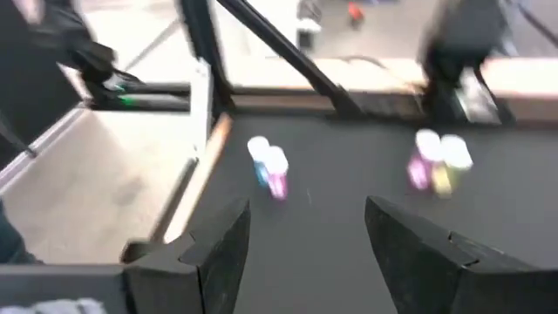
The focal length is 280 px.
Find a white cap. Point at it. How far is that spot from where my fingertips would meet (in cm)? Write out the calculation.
Where the fingertips would meet: at (307, 206), depth ≈ 10.9 cm
White cap: at (427, 139), depth ≈ 33.8 cm
Forward = object depth − fingertip depth = 33.8 − 10.9 = 22.9 cm
Right of the fingertips ≈ 16.7 cm
Down from the fingertips ≈ -4.2 cm
Total distance = √(forward² + right² + down²) = √(22.9² + 16.7² + (-4.2)²) = 28.7 cm
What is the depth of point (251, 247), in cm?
32.7
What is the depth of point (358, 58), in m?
0.594
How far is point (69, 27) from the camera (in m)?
0.450
